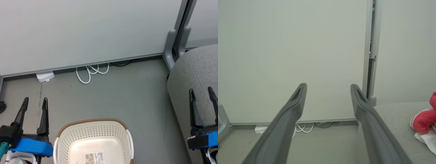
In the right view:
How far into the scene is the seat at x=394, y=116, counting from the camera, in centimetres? Estimated at 36.2 centimetres.
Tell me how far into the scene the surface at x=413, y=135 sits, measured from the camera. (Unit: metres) Approximately 0.277 metres.
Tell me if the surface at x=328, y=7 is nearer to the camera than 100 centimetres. Yes.
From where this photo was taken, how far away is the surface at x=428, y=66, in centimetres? 64.1 centimetres.
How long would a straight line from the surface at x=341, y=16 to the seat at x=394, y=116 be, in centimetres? Roughly 50.7 centimetres.
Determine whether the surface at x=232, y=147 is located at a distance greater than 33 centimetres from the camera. Yes.
